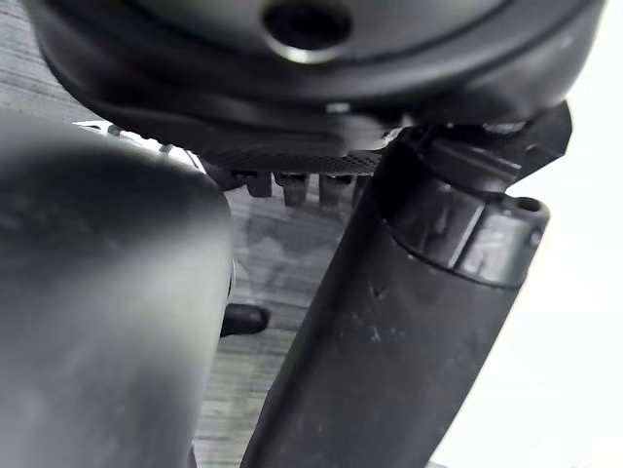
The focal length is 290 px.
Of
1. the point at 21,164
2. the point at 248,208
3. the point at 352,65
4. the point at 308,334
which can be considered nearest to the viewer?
the point at 352,65

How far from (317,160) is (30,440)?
0.347 ft

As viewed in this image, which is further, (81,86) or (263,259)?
(263,259)

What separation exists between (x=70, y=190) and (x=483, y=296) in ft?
0.429

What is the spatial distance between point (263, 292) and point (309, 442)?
0.637 meters

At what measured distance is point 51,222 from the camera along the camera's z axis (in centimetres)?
9.1

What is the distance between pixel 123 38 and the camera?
0.132ft

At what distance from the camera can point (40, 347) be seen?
7.8 cm

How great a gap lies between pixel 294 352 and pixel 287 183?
71 millimetres

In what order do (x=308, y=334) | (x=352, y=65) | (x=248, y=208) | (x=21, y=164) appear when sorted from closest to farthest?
1. (x=352, y=65)
2. (x=308, y=334)
3. (x=21, y=164)
4. (x=248, y=208)

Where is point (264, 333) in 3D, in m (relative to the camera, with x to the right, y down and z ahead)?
(-0.151, 0.203, 0.718)

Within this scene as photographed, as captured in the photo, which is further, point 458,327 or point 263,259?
point 263,259

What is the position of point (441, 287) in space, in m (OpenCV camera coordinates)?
(0.023, 0.007, 0.057)

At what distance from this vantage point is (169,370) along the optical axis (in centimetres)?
11.0

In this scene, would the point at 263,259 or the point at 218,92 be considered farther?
the point at 263,259

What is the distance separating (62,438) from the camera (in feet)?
0.256

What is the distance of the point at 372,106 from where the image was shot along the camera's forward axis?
4.7 cm

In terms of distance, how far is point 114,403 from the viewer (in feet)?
0.298

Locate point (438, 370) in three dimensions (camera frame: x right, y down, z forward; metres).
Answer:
(0.024, 0.025, 0.061)

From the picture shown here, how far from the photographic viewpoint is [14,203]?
3.43 inches

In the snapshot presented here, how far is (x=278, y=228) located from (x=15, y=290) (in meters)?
0.562

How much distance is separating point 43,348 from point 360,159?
4.04 inches

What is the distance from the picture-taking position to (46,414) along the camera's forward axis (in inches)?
2.99
